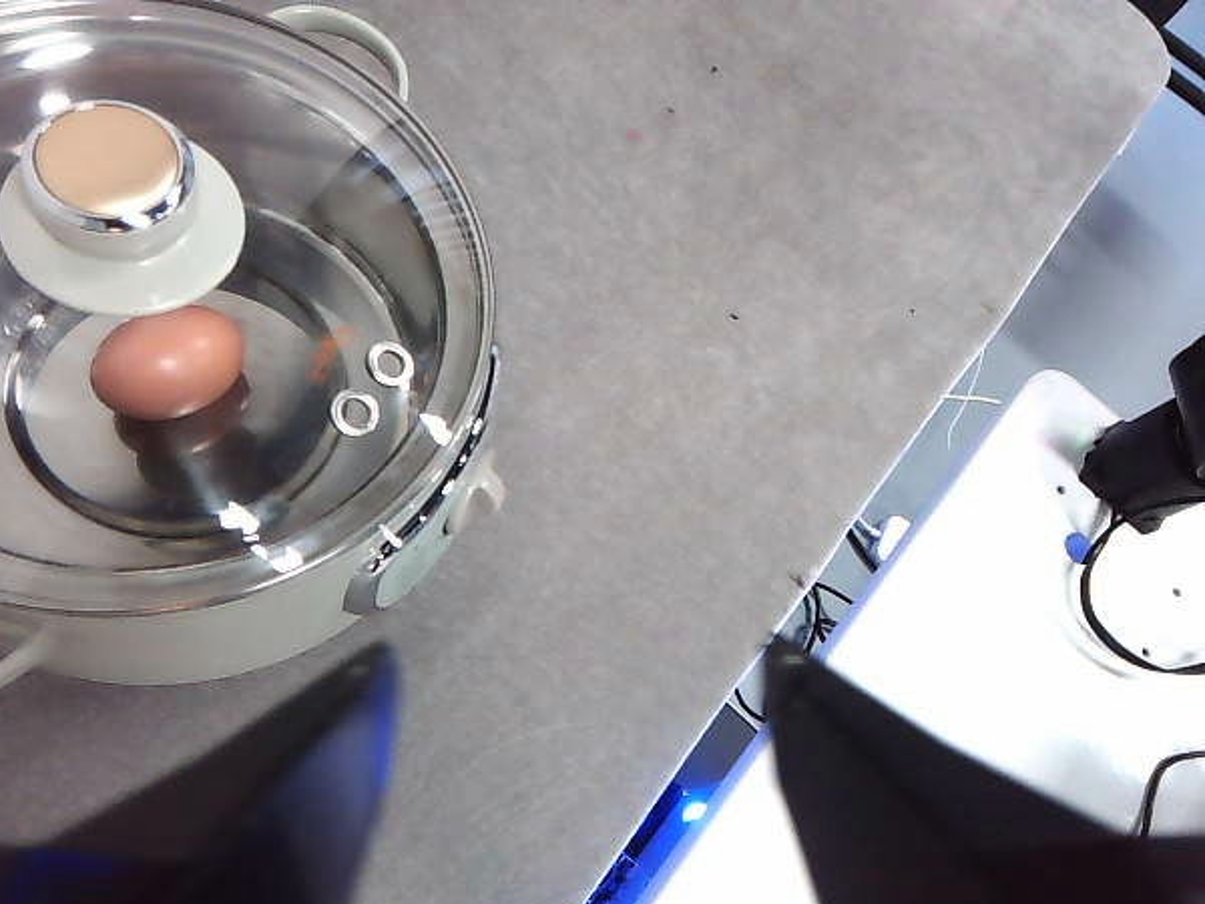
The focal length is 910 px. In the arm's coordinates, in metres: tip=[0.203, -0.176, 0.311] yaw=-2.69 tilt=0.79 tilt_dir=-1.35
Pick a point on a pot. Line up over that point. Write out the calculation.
Pot: pixel (223, 605)
Spot straight below the gripper: (427, 809)
Error right in the picture ≈ -0.076 m
Error up in the picture ≈ 0.051 m
Picture right, in the arm's axes = (cos(yaw), sin(yaw)) = (cos(-2.69), sin(-2.69)) = (-0.900, -0.436)
Picture up, in the arm's axes = (-sin(yaw), cos(yaw)) = (0.436, -0.900)
Move = error right · picture right + error up · picture up = -0.076 · (-0.900, -0.436) + 0.051 · (0.436, -0.900) = (0.091, -0.013) m
New position = tip + move = (0.203, -0.176) + (0.091, -0.013) = (0.294, -0.189) m
Length of the move = √(0.091² + (-0.013)²) = 0.092 m
Already lined up (within 0.02 m)? 0.092 ≥ 0.02, so no
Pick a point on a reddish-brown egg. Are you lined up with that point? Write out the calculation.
Reddish-brown egg: pixel (167, 362)
Spot straight below the gripper: (427, 809)
Error right in the picture ≈ -0.114 m
Error up in the picture ≈ 0.154 m
Picture right, in the arm's axes = (cos(yaw), sin(yaw)) = (cos(-2.69), sin(-2.69)) = (-0.900, -0.436)
Picture up, in the arm's axes = (-sin(yaw), cos(yaw)) = (0.436, -0.900)
Move = error right · picture right + error up · picture up = -0.114 · (-0.900, -0.436) + 0.154 · (0.436, -0.900) = (0.170, -0.089) m
New position = tip + move = (0.203, -0.176) + (0.170, -0.089) = (0.373, -0.265) m
Length of the move = √(0.170² + (-0.089)²) = 0.192 m
Lined up (within 0.02 m)? 0.192 ≥ 0.02, so no
